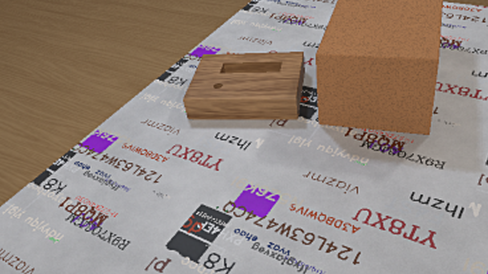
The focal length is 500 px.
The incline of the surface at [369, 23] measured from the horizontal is 0 degrees.
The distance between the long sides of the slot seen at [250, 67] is 2 centimetres.
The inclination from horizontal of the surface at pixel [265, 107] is 90 degrees.
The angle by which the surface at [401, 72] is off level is 90 degrees.
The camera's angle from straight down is 51 degrees.
